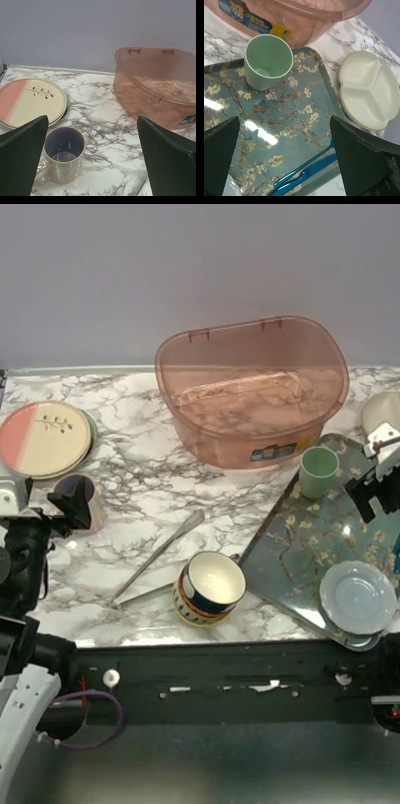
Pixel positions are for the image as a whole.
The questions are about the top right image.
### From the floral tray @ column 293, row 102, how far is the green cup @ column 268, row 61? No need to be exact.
108 millimeters

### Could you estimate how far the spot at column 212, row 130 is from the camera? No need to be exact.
103 millimeters

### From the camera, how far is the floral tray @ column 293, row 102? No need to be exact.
365 millimeters

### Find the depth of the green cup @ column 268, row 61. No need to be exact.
311 millimeters

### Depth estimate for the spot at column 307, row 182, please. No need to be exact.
339 millimeters

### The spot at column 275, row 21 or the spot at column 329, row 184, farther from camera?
the spot at column 329, row 184

